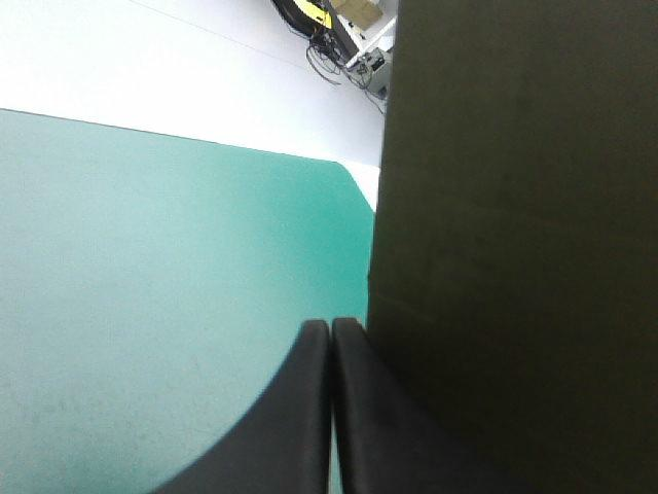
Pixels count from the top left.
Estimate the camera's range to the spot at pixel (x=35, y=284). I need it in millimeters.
Roughly 380 mm.

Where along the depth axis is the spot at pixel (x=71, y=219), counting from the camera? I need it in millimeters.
Somewhere near 435 mm.

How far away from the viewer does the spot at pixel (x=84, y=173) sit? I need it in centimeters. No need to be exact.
Approximately 48 cm.

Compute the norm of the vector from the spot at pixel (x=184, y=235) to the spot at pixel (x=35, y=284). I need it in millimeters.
Approximately 163 mm.

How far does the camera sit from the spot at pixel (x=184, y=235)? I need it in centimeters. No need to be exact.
52 cm or so.

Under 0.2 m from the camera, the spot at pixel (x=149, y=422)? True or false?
false

